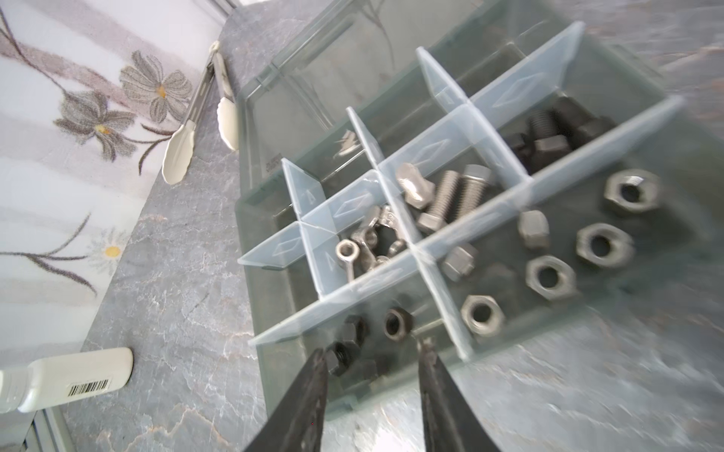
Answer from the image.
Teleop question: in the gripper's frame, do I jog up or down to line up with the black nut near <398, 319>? Go down.
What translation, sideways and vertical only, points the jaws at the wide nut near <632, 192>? Translate 0.16 m right and 0.03 m up.
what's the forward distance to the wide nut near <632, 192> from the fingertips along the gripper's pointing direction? About 0.08 m.
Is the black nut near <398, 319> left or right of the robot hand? Right, as far as I can tell.
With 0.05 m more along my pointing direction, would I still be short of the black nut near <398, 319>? Yes
